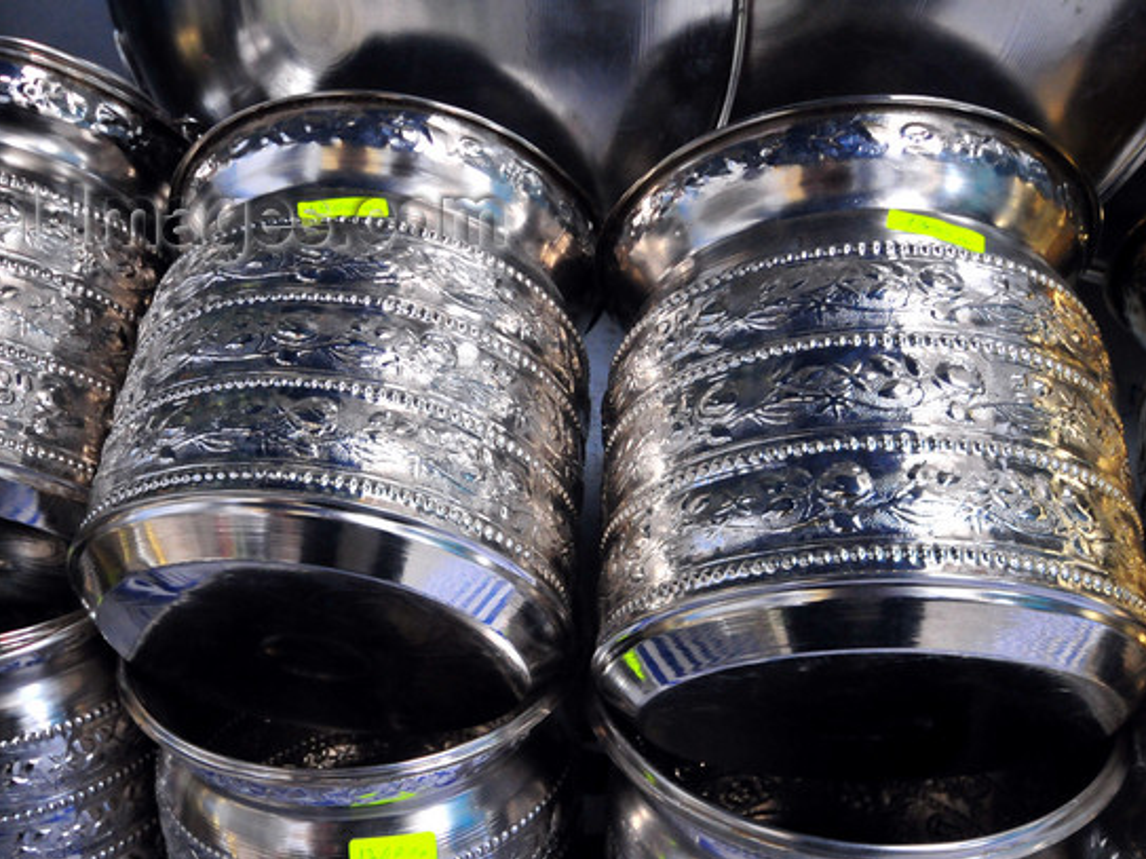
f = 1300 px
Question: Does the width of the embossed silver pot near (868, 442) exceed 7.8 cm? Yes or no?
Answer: yes

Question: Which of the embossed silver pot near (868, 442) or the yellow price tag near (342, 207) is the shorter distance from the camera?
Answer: the embossed silver pot

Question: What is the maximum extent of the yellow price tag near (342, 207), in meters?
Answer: 0.026 m

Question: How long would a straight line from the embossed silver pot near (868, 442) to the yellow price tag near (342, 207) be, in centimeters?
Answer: 15.7 cm

